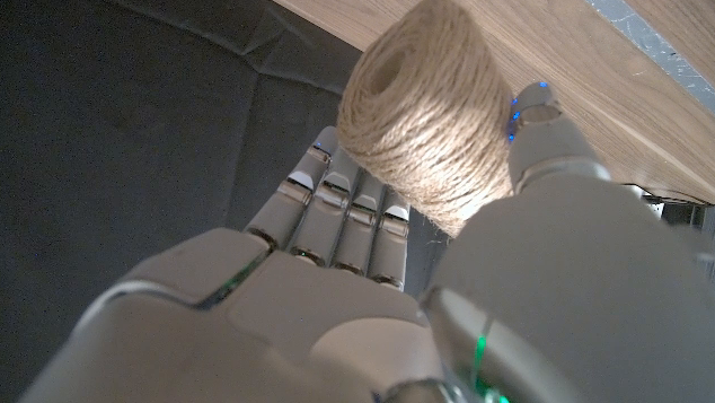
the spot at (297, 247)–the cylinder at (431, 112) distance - 6.6 centimeters
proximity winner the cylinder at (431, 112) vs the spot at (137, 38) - the cylinder at (431, 112)
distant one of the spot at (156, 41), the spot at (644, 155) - the spot at (644, 155)
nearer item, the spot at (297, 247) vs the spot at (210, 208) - the spot at (297, 247)
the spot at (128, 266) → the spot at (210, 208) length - 14.3 centimeters
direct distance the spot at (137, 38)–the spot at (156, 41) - 2.4 centimeters
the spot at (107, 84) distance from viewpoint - 37.6 centimeters
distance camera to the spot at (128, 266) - 38.9 centimeters
